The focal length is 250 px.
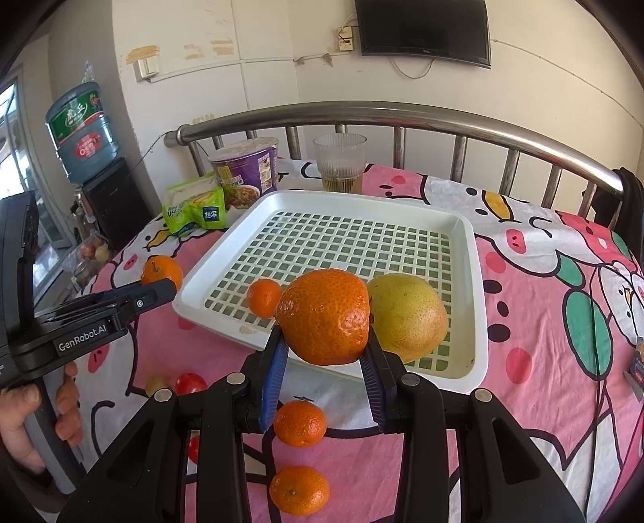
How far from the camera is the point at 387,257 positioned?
29.0cm

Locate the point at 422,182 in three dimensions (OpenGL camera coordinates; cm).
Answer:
(20.6, 17.5, -44.7)

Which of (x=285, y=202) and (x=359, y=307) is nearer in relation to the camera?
(x=359, y=307)

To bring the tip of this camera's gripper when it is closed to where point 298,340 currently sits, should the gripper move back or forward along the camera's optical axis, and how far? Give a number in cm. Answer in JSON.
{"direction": "back", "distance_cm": 2.8}

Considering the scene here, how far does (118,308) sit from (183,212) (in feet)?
0.959

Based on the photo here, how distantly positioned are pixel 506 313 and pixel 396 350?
172 millimetres

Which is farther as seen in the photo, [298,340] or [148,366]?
[148,366]

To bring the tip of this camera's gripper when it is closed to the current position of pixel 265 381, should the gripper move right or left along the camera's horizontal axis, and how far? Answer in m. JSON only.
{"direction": "left", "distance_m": 0.020}

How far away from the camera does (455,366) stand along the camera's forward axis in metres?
0.178

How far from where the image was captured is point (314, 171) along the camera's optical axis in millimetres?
514

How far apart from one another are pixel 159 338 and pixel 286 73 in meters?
1.670

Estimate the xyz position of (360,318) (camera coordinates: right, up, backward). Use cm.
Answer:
(1.6, -2.0, -9.7)

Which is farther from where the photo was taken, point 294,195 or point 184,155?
point 184,155

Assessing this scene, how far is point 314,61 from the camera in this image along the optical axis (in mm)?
1198

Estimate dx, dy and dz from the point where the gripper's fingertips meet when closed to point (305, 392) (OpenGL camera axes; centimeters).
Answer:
(-1.4, -7.1, -6.6)

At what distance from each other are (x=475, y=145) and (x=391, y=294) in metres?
1.552

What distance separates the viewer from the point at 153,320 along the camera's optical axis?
0.260m

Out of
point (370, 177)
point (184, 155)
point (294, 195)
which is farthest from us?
point (184, 155)

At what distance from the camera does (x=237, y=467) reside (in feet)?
0.146

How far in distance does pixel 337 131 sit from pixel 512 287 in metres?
0.507

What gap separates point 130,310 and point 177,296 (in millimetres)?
123

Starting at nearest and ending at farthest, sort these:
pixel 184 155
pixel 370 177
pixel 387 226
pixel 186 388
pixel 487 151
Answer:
pixel 186 388, pixel 387 226, pixel 370 177, pixel 184 155, pixel 487 151

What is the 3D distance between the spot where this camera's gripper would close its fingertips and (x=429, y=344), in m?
0.086

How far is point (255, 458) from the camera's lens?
6.01 inches

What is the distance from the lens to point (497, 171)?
46.88 inches

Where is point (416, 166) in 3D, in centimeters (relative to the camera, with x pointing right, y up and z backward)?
(62.6, 66.6, -142.8)

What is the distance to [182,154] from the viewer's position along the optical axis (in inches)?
32.32
